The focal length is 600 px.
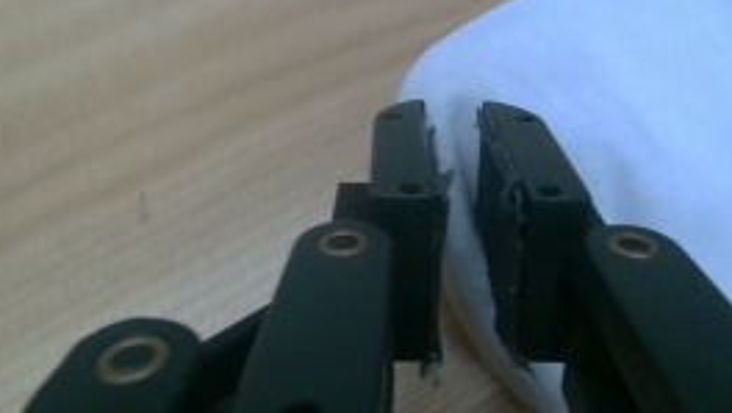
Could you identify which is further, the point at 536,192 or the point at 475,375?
the point at 475,375

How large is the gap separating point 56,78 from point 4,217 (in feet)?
0.112

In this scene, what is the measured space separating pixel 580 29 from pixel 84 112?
0.116 m

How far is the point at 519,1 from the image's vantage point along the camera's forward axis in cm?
13.9

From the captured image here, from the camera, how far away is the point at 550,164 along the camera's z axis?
87 mm

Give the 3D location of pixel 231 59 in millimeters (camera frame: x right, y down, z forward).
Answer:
(-31, -35, 142)

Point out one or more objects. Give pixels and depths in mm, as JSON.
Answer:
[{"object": "sock", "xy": [713, 101], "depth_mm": 124}]

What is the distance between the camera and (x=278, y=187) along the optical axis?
5.12 inches

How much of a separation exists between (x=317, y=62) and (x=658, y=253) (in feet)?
0.299

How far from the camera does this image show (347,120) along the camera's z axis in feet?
0.439

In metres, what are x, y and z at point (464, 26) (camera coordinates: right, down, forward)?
(0.023, -0.042, 0.138)

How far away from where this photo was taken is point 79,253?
0.130 metres

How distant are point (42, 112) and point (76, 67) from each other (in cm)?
1.3

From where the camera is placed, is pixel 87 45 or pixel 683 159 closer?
pixel 683 159

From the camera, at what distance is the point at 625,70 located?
0.129 metres

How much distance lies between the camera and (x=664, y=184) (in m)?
0.121

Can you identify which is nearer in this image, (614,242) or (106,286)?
(614,242)

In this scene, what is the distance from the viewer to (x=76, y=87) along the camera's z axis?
0.472 feet
